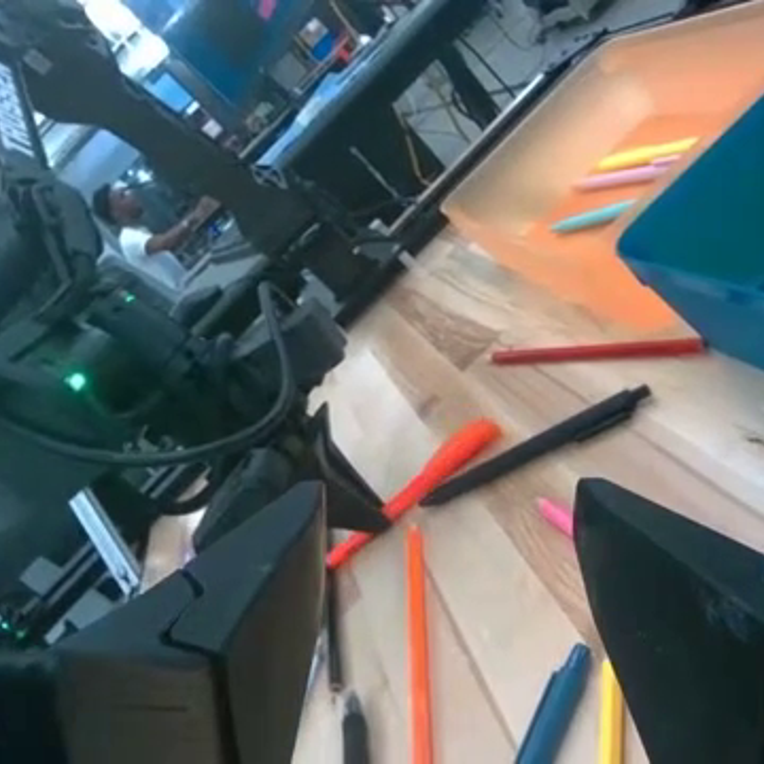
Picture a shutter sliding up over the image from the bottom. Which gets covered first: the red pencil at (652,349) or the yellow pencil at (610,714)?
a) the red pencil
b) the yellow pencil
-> b) the yellow pencil
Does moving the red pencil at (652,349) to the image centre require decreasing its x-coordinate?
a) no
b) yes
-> b) yes
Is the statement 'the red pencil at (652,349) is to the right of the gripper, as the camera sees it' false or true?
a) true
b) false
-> a) true
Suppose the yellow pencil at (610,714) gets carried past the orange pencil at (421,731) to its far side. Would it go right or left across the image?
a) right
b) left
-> b) left
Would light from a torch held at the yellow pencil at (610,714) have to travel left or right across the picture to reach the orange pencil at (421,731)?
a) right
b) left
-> b) left
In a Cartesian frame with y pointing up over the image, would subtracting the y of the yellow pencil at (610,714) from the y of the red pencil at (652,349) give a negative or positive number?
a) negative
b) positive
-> b) positive
